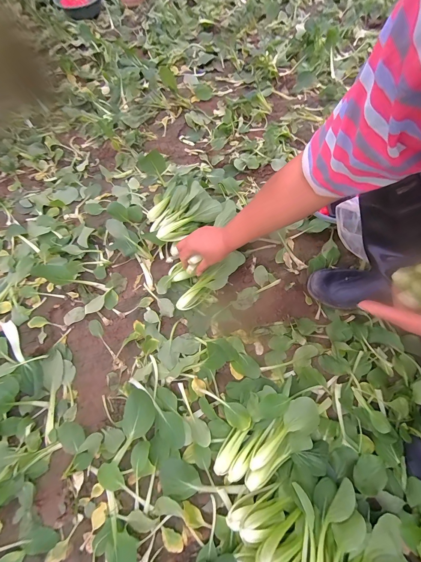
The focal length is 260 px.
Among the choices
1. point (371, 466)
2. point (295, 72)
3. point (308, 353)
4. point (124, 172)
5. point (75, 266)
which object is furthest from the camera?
point (295, 72)

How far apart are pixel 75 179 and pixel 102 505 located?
2.744 ft

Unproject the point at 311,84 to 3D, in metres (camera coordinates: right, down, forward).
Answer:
(0.369, -0.712, 0.954)

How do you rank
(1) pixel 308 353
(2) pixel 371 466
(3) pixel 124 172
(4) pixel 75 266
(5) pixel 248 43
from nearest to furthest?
(2) pixel 371 466 → (1) pixel 308 353 → (4) pixel 75 266 → (3) pixel 124 172 → (5) pixel 248 43

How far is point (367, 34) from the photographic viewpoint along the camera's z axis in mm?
1071

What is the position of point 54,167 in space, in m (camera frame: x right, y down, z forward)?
(-0.513, -0.372, 0.864)

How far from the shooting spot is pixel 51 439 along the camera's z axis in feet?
1.698

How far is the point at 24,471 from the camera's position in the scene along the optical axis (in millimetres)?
489

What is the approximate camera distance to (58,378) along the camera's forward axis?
0.574 meters

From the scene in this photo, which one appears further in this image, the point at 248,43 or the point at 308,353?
the point at 248,43

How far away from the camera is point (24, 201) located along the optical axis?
2.574 feet

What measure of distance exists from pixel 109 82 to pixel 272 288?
1.021m

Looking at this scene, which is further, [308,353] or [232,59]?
[232,59]

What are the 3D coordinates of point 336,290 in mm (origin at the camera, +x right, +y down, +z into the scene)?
(290, 22, 604)

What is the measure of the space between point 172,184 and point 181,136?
25.8 centimetres

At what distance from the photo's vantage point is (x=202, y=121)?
2.997 ft

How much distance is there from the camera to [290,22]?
3.888ft

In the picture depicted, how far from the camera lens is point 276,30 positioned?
1.152 m

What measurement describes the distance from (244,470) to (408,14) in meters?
0.587

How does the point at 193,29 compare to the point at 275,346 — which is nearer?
the point at 275,346

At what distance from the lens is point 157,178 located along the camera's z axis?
831mm

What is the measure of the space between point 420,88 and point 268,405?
46.5cm

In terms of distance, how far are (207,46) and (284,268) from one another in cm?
106.9
